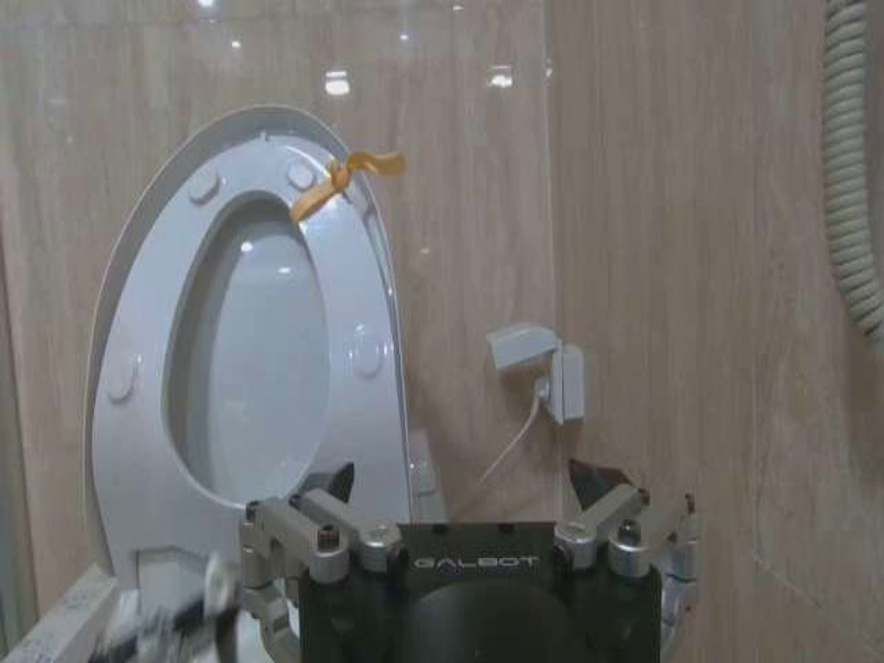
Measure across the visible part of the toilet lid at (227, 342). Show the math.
Actual size ~ 37.9 cm
Edges: (90, 353), (396, 329)
Size in the image = sqrt((396 - 90)**2 + (353 - 329)**2) = 307 px
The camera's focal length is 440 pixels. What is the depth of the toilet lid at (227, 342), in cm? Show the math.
Distance from the camera = focal length * actual size / size in the image = 440 * 37.9 / 307 = 54.3 cm
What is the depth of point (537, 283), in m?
0.84
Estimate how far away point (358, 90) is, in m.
0.85
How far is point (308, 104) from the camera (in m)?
0.85
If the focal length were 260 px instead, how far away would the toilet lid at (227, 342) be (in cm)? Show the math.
Distance from the camera = focal length * actual size / size in the image = 260 * 37.9 / 307 = 32.1 cm
